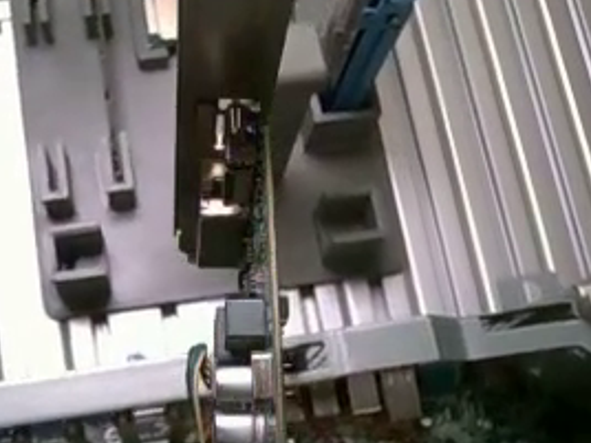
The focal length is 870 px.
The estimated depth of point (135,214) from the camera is 49.0 centimeters.
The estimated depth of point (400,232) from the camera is 51.6 centimeters.
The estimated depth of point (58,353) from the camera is 46.3 centimeters.
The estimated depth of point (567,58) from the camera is 57.2 centimeters.
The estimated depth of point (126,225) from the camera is 48.7 centimeters.
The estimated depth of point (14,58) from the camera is 52.2 centimeters.
